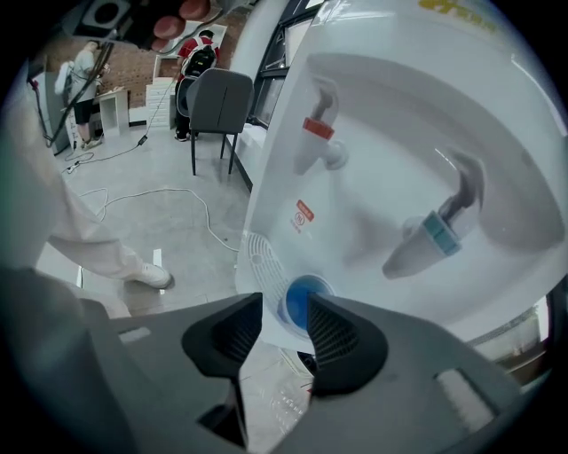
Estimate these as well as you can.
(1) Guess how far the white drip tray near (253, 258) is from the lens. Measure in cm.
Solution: The camera is 24.8cm from the white drip tray near (253, 258).
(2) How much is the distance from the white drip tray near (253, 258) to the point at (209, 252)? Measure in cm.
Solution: Somewhere around 54.4cm.
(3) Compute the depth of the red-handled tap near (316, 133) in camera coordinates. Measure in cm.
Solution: Roughly 8.5cm from the viewpoint.
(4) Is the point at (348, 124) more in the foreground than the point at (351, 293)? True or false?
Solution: True
